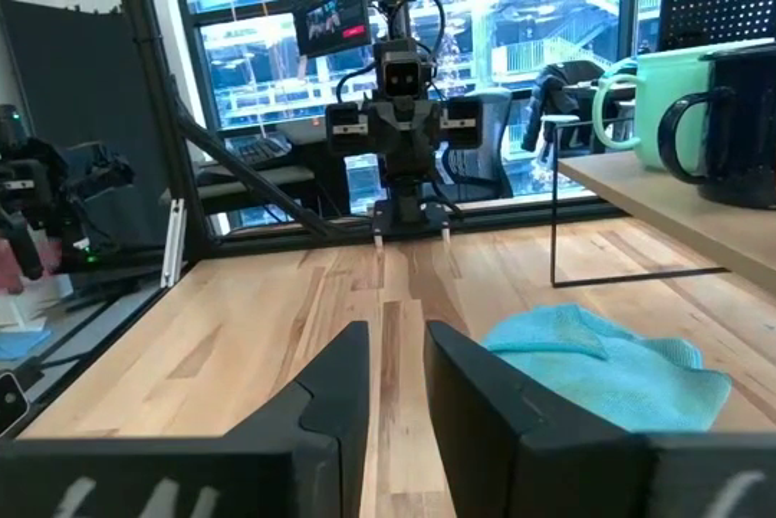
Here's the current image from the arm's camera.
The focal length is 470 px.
how much do we shift the wrist sideways to center the fingers on the blue-teal cloth at (x=631, y=376)
Reply in plain English. Around 0.181 m to the right.
Relative to the claw's center line in the wrist camera, how far up or down is the blue-teal cloth at (x=631, y=376)? Reply in plain English. The blue-teal cloth at (x=631, y=376) is 0.133 m down.
In the tool frame, what's the up-or-down component of the offset to the black mug from the tool axis? Reply in plain English. The black mug is 0.052 m up.
